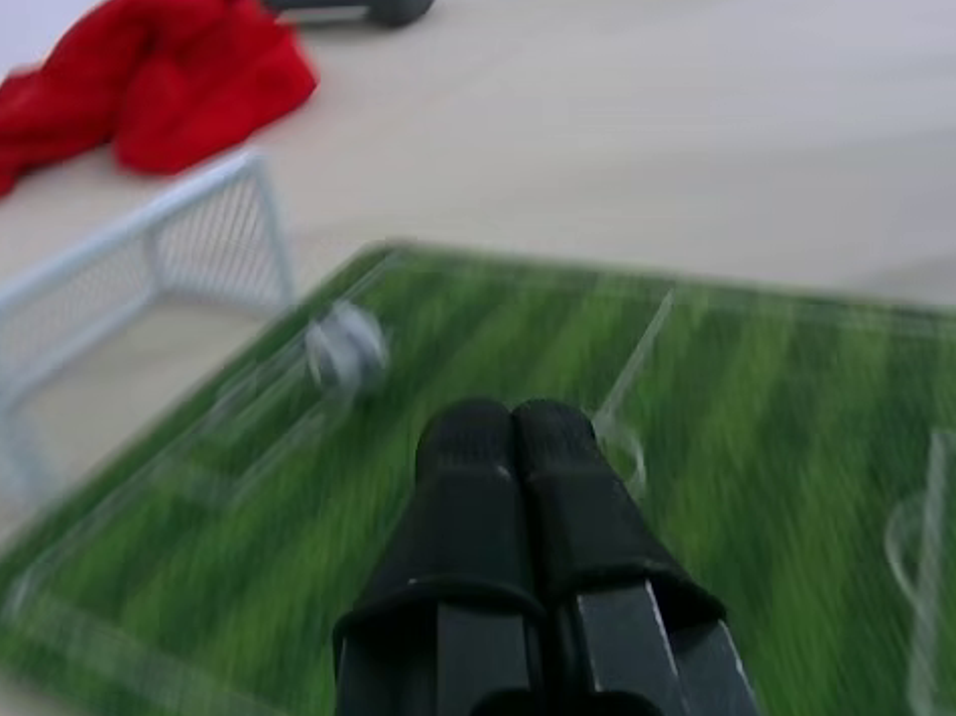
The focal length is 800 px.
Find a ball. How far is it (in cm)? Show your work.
Position in the image: (343, 339)
Edge pixels: (338, 303), (354, 397)
Span in pixels = √((354 - 338)² + (397 - 303)²) = 95 px
Real span ≈ 2.8 cm
Depth = focal length · real span / span in pixels = 800 · 2.8 / 95 = 23.6 cm
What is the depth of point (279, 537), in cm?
18.2
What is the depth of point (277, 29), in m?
0.503
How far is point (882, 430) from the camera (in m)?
0.184
